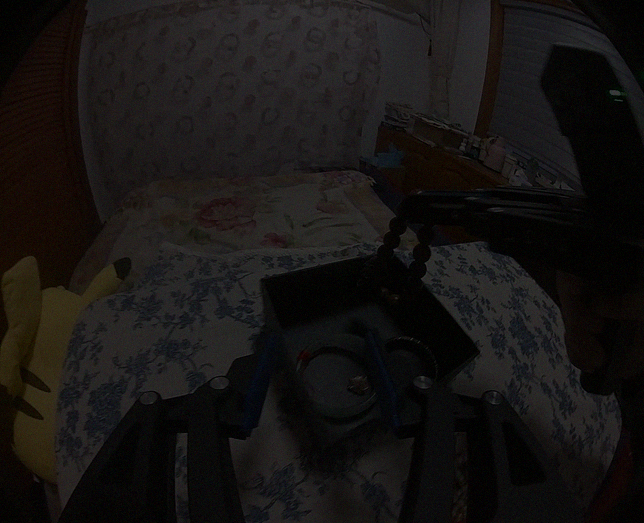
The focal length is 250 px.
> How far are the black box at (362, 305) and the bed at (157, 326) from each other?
21.1 cm
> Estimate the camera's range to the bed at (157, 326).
20.3 cm
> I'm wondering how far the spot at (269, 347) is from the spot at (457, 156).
175.1 cm
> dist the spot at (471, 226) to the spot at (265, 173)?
203.4 cm
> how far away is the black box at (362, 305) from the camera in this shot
25.0 cm
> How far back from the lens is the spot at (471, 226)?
9.3 cm
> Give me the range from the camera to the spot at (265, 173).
188.3 cm
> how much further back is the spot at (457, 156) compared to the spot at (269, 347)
123.0 cm
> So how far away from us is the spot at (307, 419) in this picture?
14.9 cm
